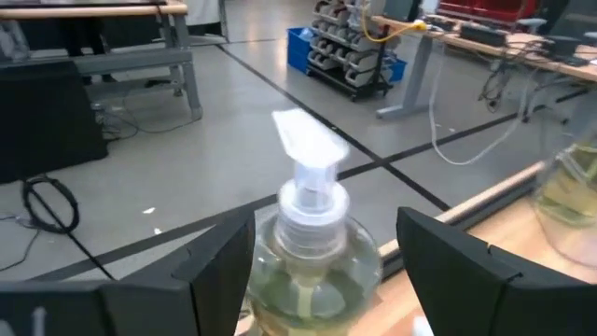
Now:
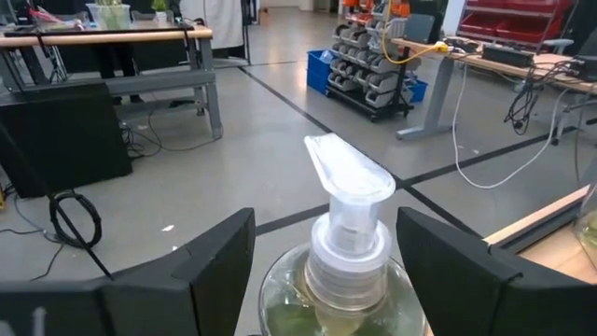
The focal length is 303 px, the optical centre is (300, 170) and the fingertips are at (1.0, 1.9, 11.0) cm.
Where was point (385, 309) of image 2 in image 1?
[344, 257]
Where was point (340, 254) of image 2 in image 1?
[303, 211]
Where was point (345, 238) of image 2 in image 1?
[308, 197]
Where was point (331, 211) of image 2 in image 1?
[296, 176]
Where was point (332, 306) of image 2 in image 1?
[299, 257]
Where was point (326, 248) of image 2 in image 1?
[291, 207]
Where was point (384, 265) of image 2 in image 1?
[343, 220]
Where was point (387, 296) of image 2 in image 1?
[346, 247]
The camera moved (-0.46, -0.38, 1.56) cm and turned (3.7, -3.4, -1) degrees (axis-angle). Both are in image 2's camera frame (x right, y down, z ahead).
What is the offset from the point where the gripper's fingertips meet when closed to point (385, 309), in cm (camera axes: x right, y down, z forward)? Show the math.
Match in image 1: (344, 257)
Lens distortion: small
Corrected for the turn = (344, 257) rotated by (-3.7, 3.4, 1) degrees = (362, 281)
Shift in y = 281 − 309 = -28 px
Pixels from centre = 281 − 170 = 111 px
Depth = (focal length × move down − pixels from centre × move ahead) / shift = (303 × (-0.38) − 111 × 1.56) / (-28) = (-115.14 − 173.16) / (-28) = -288.3 / (-28) = 10.3 cm
Right of the camera = (x − centre x) × depth / focal length = (385 − 300) × 10.3 / 303 = 2.9 cm
Down from the camera = (y − centre y) × depth / focal length = (309 − 170) × 10.3 / 303 = 4.7 cm
From the fingertips = (right, down, depth) − fingertips = (2.9, 4.7, 10.3) − (1.0, 1.9, 11.0) = (1.9, 2.8, -0.7) cm
Would closing now pinch that exact spot? no
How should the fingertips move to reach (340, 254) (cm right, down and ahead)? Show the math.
Match in image 1: (303, 211)
Lens distortion: small
Corrected for the turn = (303, 211) rotated by (-3.7, 3.4, 1) degrees = (320, 231)
Shift in y = 231 − 254 = -23 px
Pixels from centre = 231 − 170 = 61 px
Depth = (focal length × move down − pixels from centre × move ahead) / shift = (303 × (-0.38) − 61 × 1.56) / (-23) = (-115.14 − 95.16) / (-23) = -210.3 / (-23) = 9.1 cm
Right of the camera = (x − centre x) × depth / focal length = (340 − 300) × 9.1 / 303 = 1.2 cm
Down from the camera = (y − centre y) × depth / focal length = (254 − 170) × 9.1 / 303 = 2.5 cm
From the fingertips = (right, down, depth) − fingertips = (1.2, 2.5, 9.1) − (1.0, 1.9, 11.0) = (0.2, 0.6, -1.9) cm
Would closing now pinch that exact spot? yes
